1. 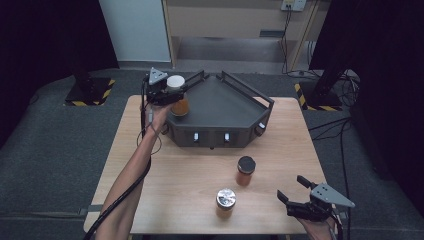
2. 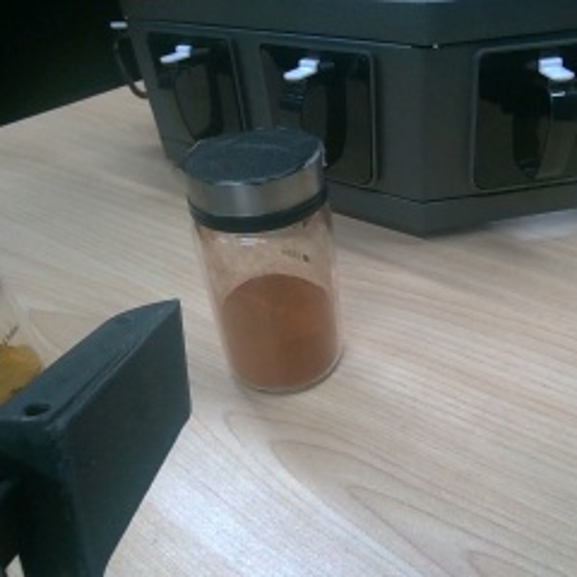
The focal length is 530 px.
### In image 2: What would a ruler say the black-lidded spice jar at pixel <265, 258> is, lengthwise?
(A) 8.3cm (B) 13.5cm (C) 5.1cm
(B) 13.5cm

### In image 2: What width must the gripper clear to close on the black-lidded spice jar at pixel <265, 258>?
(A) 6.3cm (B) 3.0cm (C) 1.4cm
(A) 6.3cm

